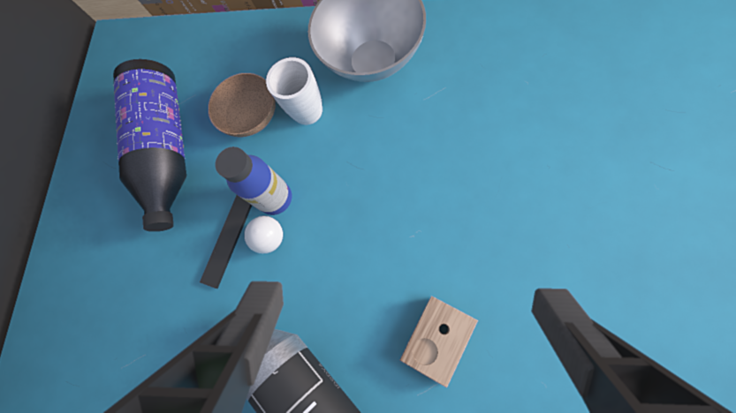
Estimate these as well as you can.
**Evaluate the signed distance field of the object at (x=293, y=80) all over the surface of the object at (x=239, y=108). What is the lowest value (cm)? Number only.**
1

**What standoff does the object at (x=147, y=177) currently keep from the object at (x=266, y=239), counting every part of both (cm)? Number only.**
8

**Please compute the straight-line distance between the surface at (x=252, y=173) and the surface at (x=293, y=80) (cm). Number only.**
14

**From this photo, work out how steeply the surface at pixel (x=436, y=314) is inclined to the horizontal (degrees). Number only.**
0

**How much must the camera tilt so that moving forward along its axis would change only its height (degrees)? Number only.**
17

